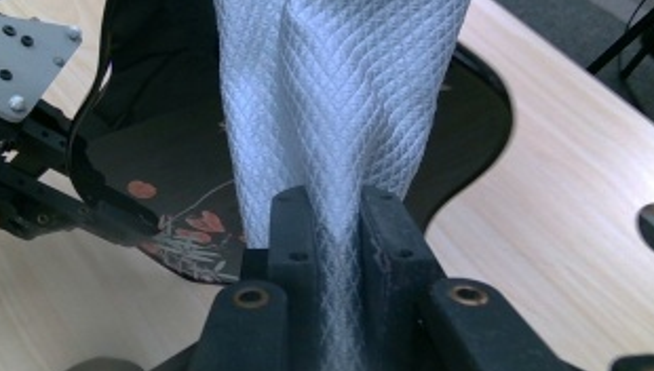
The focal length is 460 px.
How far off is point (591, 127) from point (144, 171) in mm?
395

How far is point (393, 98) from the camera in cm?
10.3

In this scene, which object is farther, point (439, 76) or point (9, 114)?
point (9, 114)

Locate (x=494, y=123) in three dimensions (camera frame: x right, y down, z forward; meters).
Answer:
(0.058, -0.022, 0.166)

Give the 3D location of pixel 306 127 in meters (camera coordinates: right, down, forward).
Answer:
(-0.004, -0.012, 0.097)

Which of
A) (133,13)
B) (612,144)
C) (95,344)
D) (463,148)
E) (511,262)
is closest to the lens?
(133,13)

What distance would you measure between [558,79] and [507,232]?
0.175 metres

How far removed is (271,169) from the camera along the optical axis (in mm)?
109

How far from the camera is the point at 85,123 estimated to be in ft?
0.613

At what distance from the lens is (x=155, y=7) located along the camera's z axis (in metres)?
0.143

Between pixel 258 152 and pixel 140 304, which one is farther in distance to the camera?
pixel 140 304

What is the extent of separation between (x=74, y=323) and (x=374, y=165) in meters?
0.290

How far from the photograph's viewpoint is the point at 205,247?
278mm

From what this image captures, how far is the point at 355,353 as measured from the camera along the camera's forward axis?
3.59 inches

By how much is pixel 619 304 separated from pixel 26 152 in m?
0.416

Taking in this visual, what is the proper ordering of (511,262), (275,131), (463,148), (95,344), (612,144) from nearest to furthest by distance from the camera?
(275,131), (463,148), (95,344), (511,262), (612,144)

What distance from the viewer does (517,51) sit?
463 mm

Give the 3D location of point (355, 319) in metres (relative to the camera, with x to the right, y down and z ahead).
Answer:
(0.006, 0.027, 0.091)

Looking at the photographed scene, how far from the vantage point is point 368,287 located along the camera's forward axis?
0.088 metres

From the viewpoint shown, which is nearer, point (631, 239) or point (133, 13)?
point (133, 13)

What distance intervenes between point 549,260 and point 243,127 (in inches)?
13.07

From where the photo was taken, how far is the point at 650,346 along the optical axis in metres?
0.353

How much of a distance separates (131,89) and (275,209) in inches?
4.31
